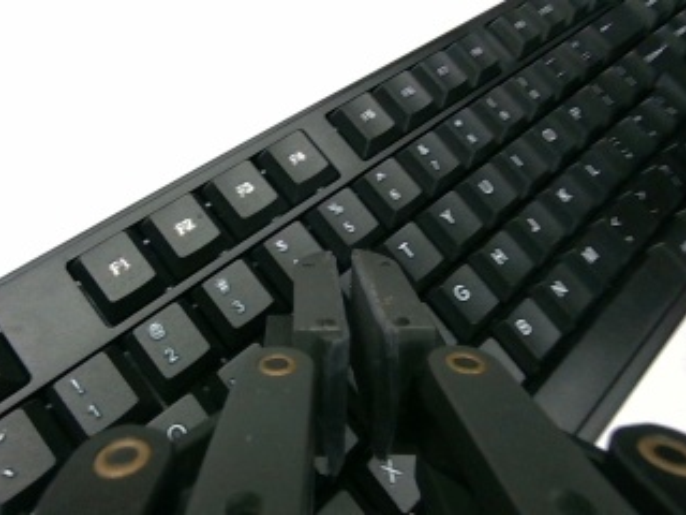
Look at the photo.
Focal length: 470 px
What's the distance from my viewpoint to the spot at pixel <50, 217>?
4.8 inches
What's the distance from my viewpoint to the spot at pixel <612, 419>?
5.5 inches
What's the distance from my viewpoint to the spot at pixel <116, 207>?
5.1 inches
What's the distance from my viewpoint to the spot at pixel <247, 185>?
4.8 inches
What's the distance from my viewpoint to the spot at pixel <500, 352>?
5.1 inches
What's the distance from my viewpoint to the spot at pixel <54, 162>?
5.1 inches
Camera-to-spot at pixel <639, 301> range?
6.1 inches
Please give distance of the spot at pixel <247, 185> from the spot at pixel <116, 207>.
1.6 inches
